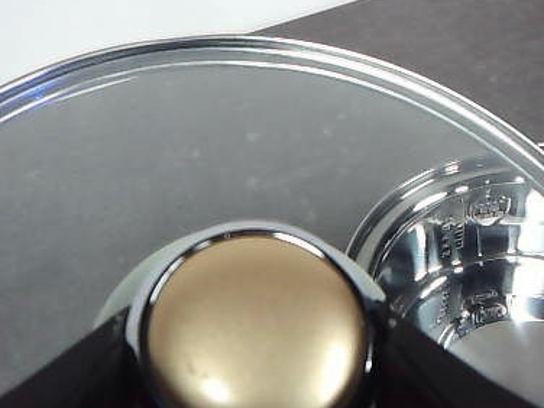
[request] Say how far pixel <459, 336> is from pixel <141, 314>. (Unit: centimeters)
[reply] Close to 32.9 centimeters.
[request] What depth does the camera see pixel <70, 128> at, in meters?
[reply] Depth: 0.186 meters.
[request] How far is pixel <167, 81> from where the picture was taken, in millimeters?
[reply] 190 millimeters.
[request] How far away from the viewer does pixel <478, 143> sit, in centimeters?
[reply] Its depth is about 19.3 centimeters.
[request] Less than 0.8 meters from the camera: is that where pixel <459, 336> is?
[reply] Yes.
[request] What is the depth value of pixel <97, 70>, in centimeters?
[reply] The depth is 18.6 centimeters.
